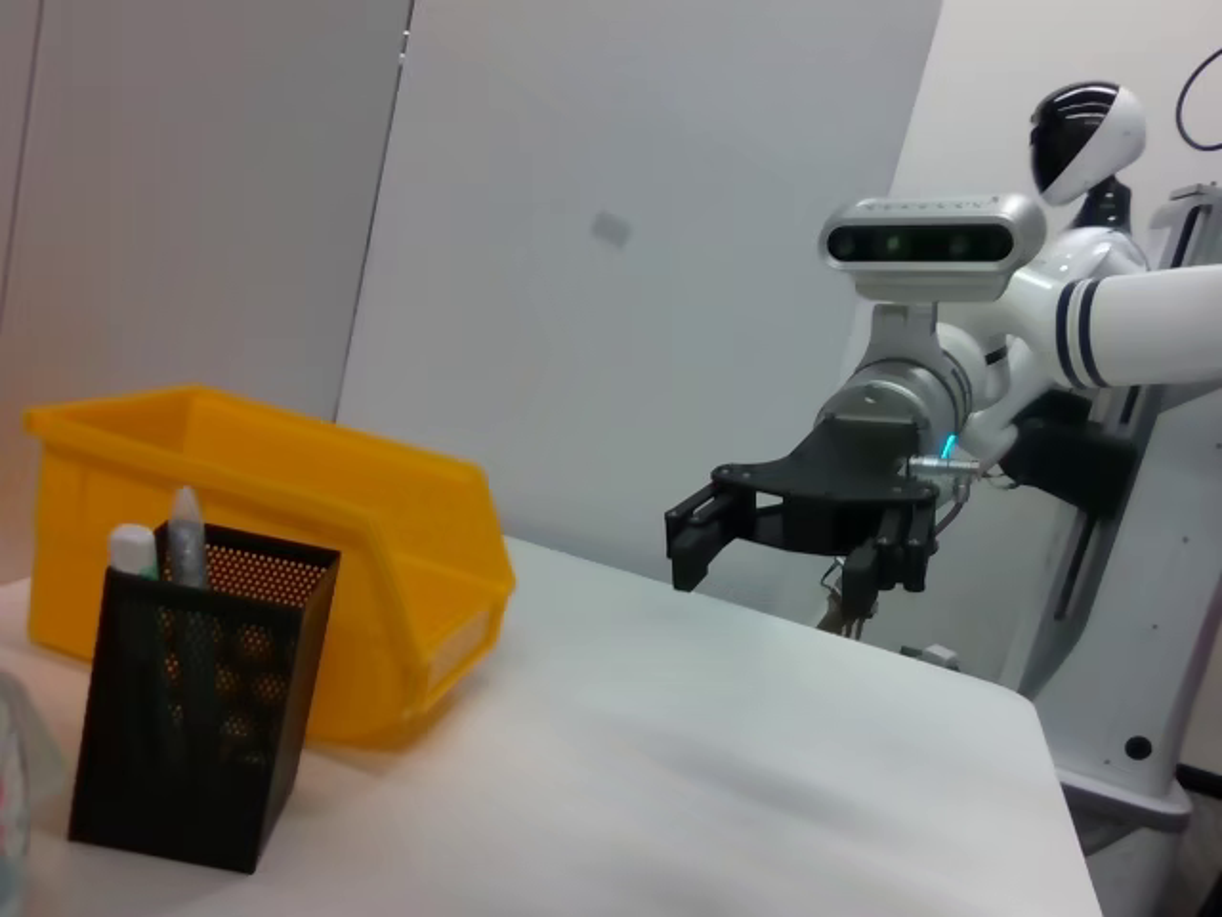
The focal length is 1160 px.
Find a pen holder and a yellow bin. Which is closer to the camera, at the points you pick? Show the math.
Pen holder: at (182, 698), depth: about 42.7 cm
Yellow bin: at (359, 627), depth: about 52.8 cm
Comparison: 42.7 < 52.8
Closer: pen holder
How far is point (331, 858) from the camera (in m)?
0.467
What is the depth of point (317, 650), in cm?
47.7
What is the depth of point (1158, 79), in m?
2.518
